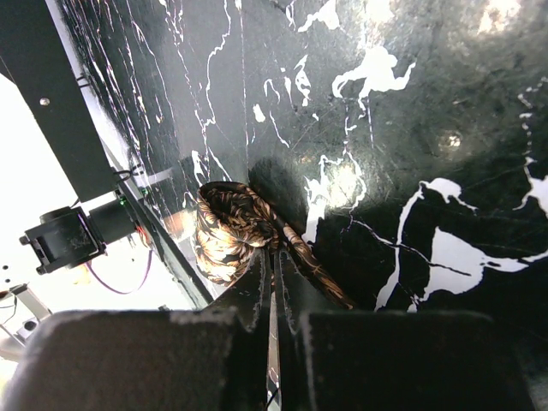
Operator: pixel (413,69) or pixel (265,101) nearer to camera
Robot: pixel (413,69)
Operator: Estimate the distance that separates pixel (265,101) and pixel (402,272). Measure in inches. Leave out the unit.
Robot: 2.8
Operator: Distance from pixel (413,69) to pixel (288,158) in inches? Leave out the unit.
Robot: 2.3
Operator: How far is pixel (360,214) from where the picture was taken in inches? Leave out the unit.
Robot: 3.9
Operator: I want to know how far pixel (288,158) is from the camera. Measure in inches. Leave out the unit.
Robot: 4.6
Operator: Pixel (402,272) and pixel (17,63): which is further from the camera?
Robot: pixel (17,63)
